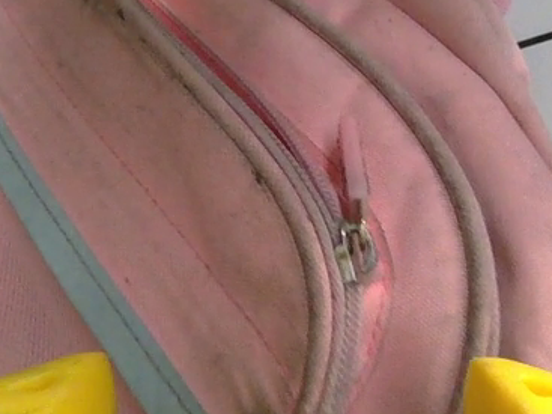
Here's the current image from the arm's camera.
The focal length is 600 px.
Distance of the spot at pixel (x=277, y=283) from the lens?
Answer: Estimated at 126 millimeters.
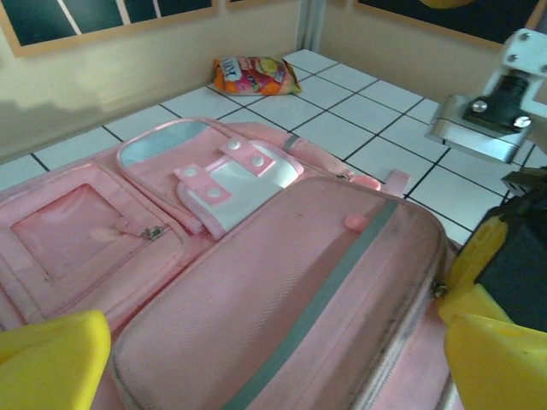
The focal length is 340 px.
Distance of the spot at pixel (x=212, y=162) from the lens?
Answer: Estimated at 333 millimeters.
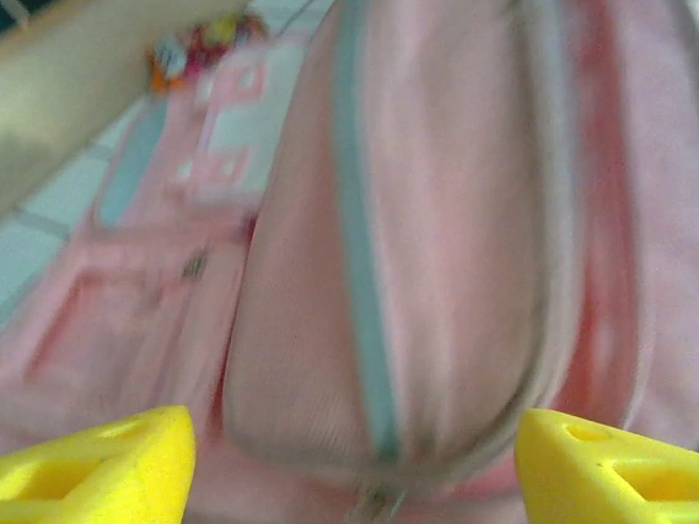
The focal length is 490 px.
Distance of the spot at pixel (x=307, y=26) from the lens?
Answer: Estimated at 599 millimeters.
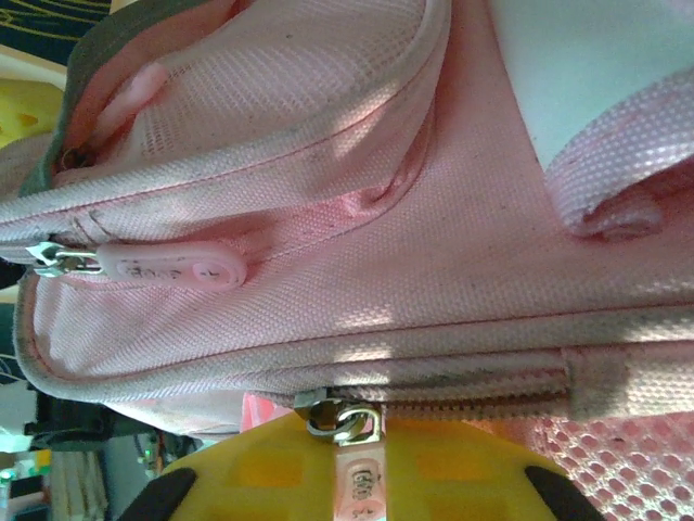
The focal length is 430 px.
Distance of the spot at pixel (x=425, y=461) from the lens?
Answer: Estimated at 66 millimeters.
